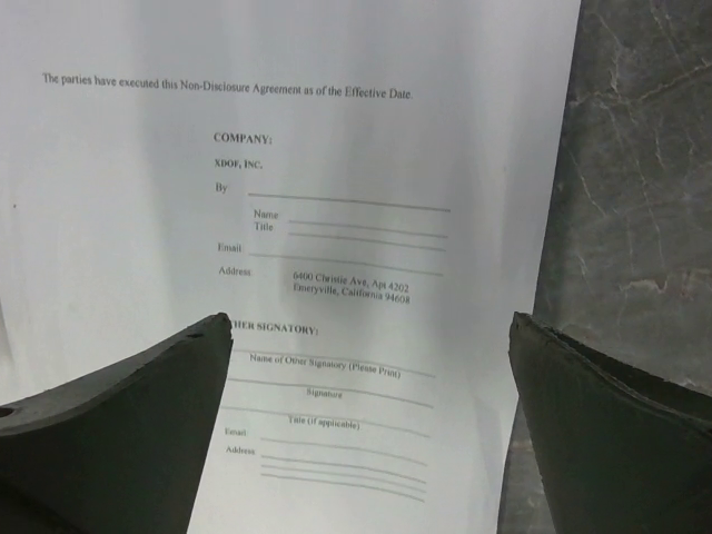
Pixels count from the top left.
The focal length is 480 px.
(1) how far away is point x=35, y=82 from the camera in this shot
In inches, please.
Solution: 6.8 inches
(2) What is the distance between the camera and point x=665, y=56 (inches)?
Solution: 5.8 inches
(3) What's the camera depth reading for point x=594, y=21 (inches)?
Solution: 5.8 inches
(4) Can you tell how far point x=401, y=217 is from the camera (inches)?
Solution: 6.7 inches
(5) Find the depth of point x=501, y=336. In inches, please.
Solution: 7.0 inches
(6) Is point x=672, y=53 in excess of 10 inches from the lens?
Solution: no
